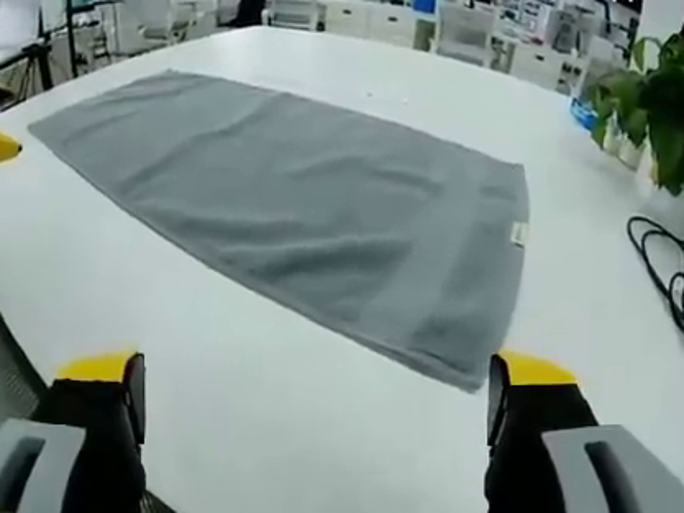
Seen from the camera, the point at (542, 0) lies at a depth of 422.0 cm.
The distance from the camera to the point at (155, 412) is 16.5 cm.
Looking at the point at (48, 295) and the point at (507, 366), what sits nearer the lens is the point at (507, 366).
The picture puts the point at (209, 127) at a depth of 41.2 cm.
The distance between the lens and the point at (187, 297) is 22.7 cm.
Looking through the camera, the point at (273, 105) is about 48.0 cm away.
